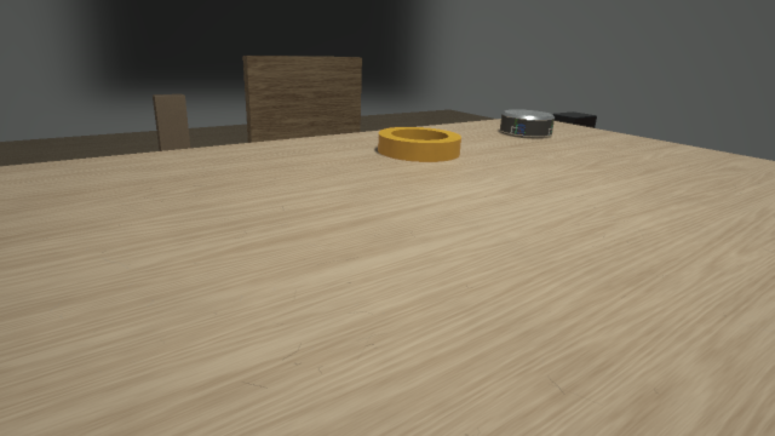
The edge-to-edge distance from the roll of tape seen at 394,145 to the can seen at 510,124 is 157 millimeters.
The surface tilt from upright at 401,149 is 0 deg.
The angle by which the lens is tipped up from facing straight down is 69 deg.
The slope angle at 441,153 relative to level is 90 deg.
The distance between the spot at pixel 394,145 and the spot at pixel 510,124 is 266 millimeters.
